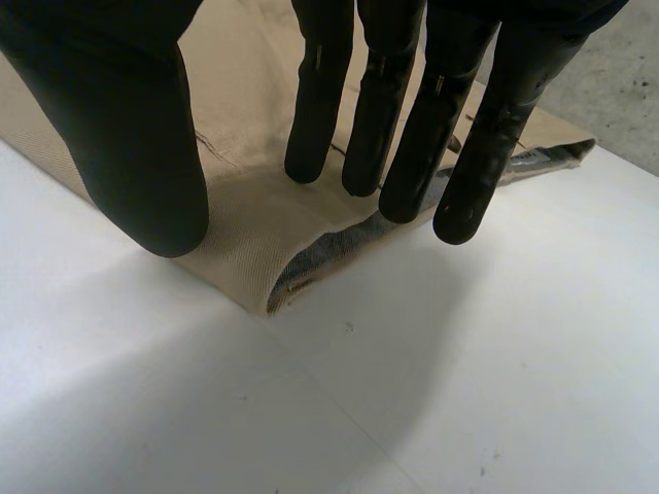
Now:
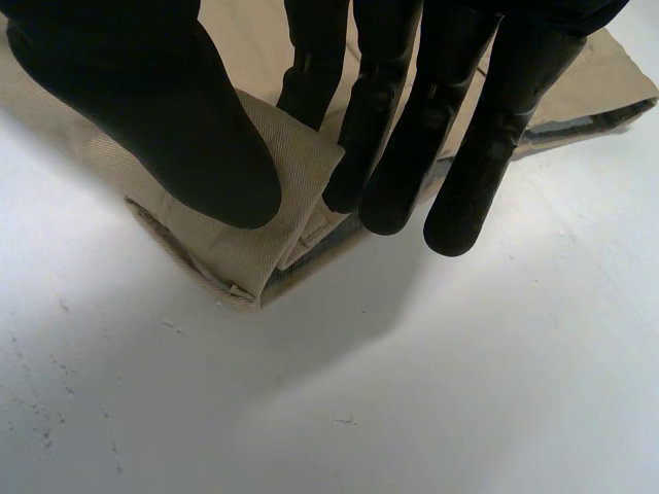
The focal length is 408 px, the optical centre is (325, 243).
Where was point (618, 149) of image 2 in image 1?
[585, 338]
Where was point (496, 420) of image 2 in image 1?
out of view
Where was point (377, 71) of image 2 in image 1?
moved
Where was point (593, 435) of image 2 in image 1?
out of view
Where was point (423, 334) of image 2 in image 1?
out of view
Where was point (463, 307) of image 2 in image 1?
out of view
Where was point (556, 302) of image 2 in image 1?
out of view
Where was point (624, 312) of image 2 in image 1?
out of view
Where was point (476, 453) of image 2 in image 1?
out of view
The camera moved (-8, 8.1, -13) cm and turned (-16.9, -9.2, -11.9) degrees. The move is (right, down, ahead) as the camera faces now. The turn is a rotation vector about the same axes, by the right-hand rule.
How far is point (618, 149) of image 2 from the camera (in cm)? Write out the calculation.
Match in image 1: (585, 338)
Lens distortion: small
Corrected for the turn = (585, 338) rotated by (16.9, 9.2, 11.9) degrees = (657, 283)
Disparity in y = 283 - 149 = 134 px
Pixels from centre = 283 - 243 = 40 px
Depth = (focal length * move down - pixels from centre * move ahead) / disparity = (408 * 8.1 - 40 * (-13)) / 134 = (3304.8 - (-520)) / 134 = 3824.8 / 134 = 28.5 cm
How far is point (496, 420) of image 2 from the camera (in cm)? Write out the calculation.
Match in image 1: out of view, so can't triangulate
Estimated depth ~ 15.1 cm
